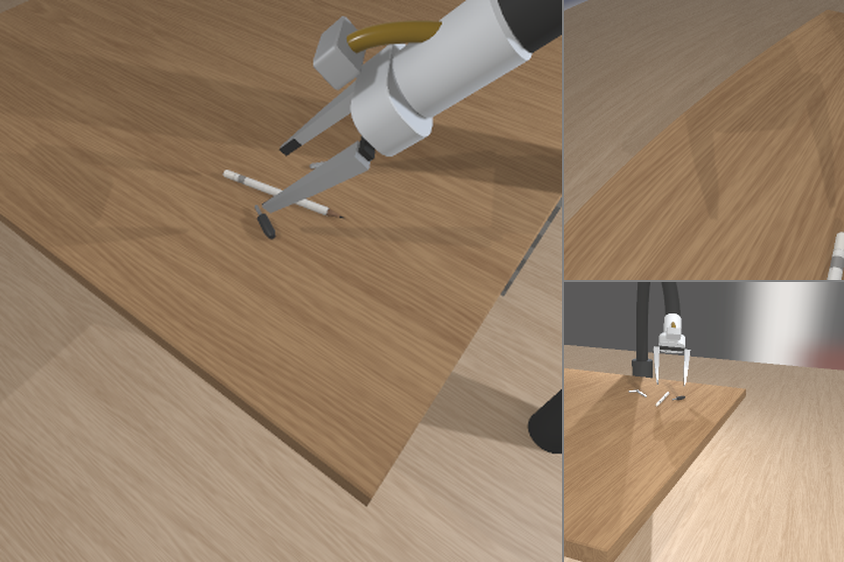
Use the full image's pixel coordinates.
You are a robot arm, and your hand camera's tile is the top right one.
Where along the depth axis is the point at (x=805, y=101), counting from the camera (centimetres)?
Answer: It's roughly 31.2 cm from the lens.
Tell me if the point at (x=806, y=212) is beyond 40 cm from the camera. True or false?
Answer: False.
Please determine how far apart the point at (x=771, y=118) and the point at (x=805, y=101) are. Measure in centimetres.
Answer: Just about 4.9 cm.
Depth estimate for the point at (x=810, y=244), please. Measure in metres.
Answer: I'd estimate 0.182 m.
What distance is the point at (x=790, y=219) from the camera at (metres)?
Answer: Depth: 0.200 m.
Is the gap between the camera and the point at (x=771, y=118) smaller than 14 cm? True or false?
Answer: False.
